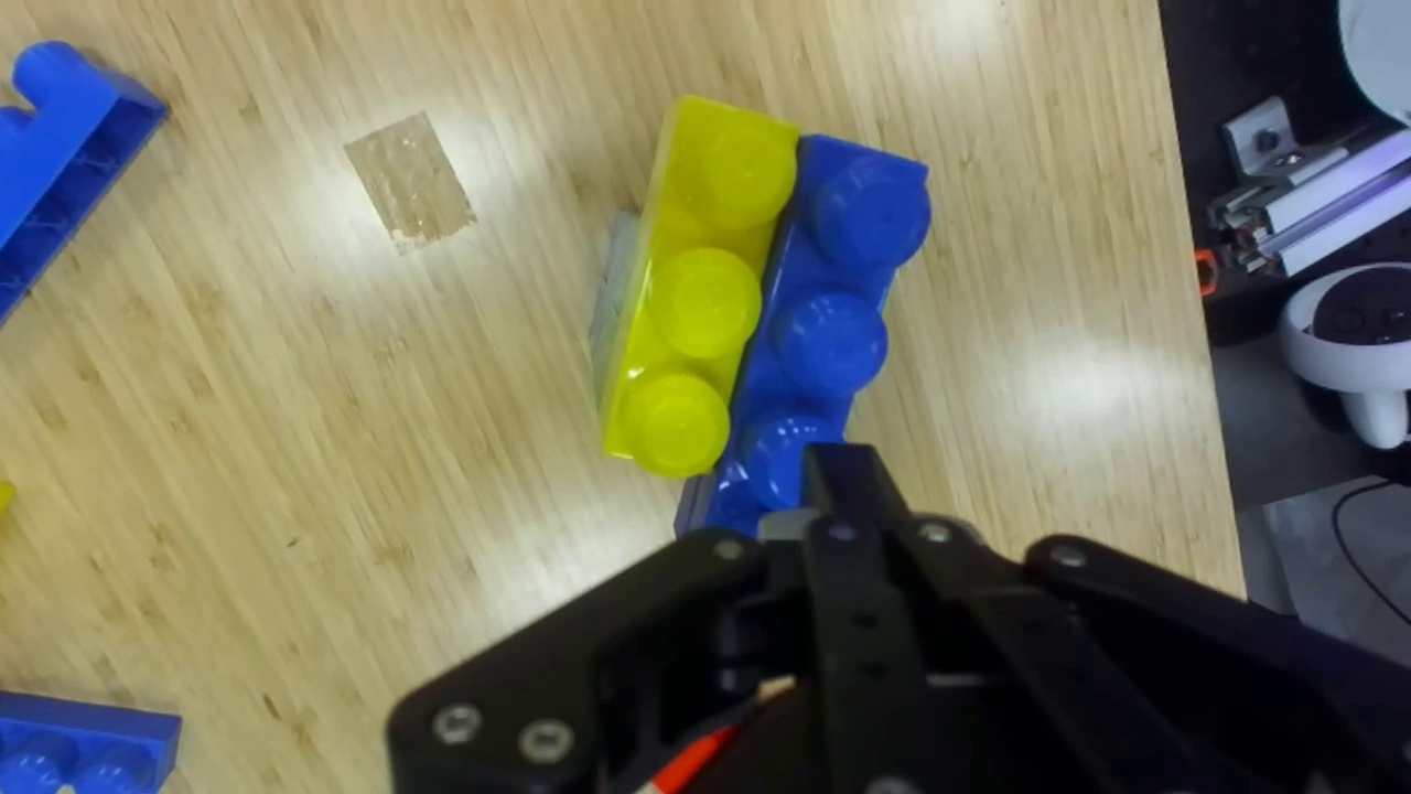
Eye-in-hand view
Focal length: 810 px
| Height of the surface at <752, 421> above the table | 7 inches. |
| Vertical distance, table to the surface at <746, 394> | 7 inches. |
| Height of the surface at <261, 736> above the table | 0 inches. |
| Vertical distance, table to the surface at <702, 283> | 7 inches. |
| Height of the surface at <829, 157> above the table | 7 inches. |
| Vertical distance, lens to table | 15 inches. |
